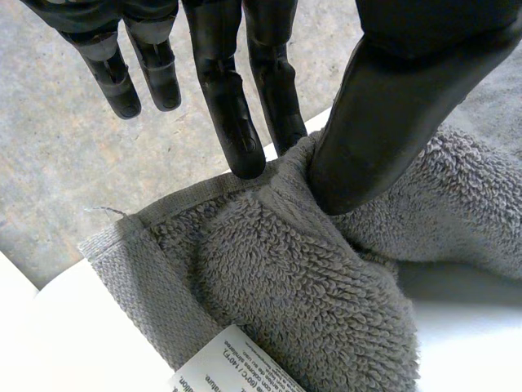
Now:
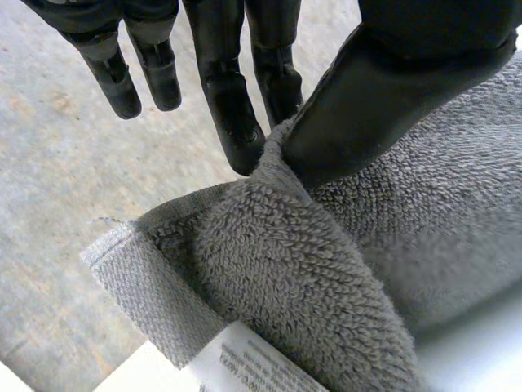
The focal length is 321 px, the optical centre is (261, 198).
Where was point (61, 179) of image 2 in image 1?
[46, 82]
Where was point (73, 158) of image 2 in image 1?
[59, 64]
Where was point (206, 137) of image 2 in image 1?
[191, 67]
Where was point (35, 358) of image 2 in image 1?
[14, 237]
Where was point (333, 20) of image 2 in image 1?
out of view
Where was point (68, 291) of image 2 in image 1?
[46, 186]
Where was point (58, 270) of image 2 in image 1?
[38, 167]
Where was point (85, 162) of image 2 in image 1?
[70, 70]
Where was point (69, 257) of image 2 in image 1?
[49, 157]
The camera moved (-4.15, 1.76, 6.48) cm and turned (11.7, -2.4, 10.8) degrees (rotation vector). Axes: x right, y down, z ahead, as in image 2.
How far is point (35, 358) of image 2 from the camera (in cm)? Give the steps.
In image 1: (14, 237)
Lens distortion: small
Without the rotation = (14, 237) rotated by (-11.7, 2.4, -10.8) degrees = (39, 350)
Parallax in y = 350 - 358 = -8 px, too small to triangulate
Depth ≈ 51.1 cm
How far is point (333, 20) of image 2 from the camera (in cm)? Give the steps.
In image 1: out of view, so can't triangulate
Depth ≈ 72.5 cm
